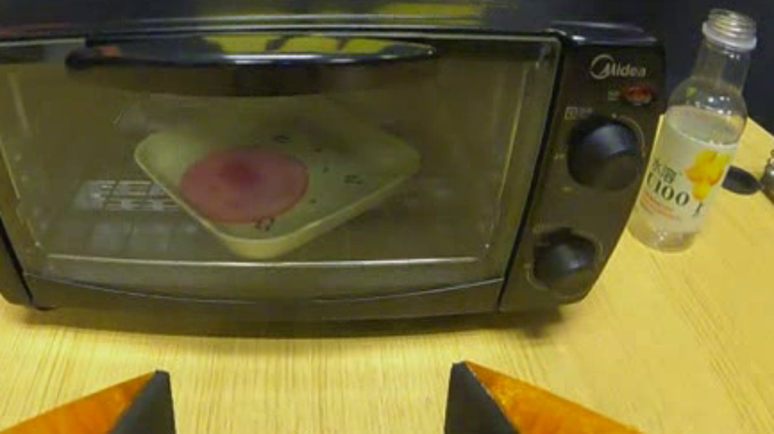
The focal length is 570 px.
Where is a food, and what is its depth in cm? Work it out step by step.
Position in the image: (238, 186)
Opposite edges: (179, 185), (306, 185)
Size in the image = 306 - 179 = 127 px
True size: about 5.8 cm
Depth = focal length * true size / size in the image = 570 * 5.8 / 127 = 26.0 cm
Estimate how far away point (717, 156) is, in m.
0.309
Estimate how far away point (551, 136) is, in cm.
23.0
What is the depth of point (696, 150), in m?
0.315
